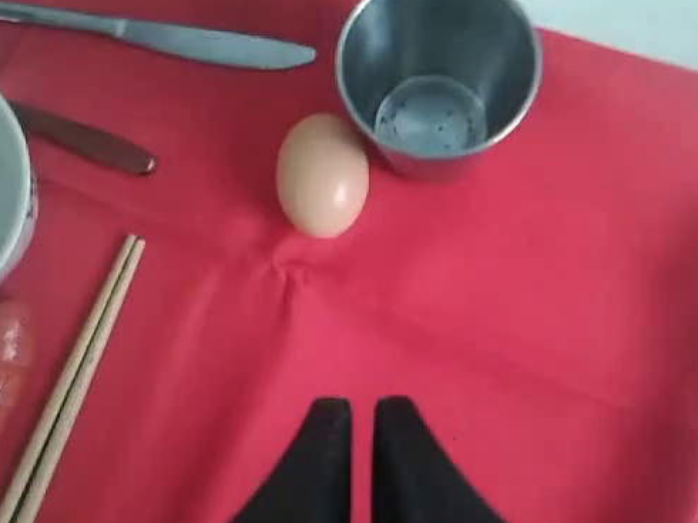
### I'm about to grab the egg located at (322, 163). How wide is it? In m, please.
0.041

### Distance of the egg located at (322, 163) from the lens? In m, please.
0.307

